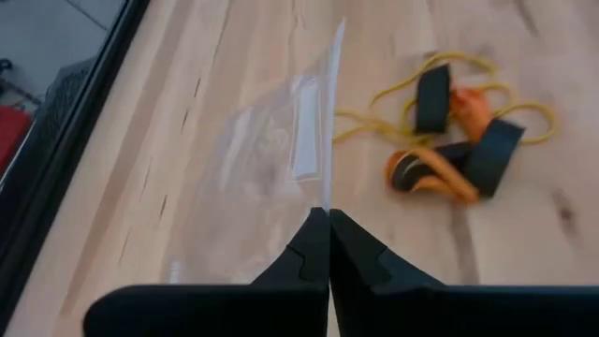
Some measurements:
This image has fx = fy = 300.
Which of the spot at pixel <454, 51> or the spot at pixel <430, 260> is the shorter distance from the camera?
The spot at pixel <430, 260>
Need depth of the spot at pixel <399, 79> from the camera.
24.5cm
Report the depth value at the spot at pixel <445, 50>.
24.4cm
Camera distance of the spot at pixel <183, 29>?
37.3cm
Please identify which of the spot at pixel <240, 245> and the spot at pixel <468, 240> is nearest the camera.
The spot at pixel <468, 240>
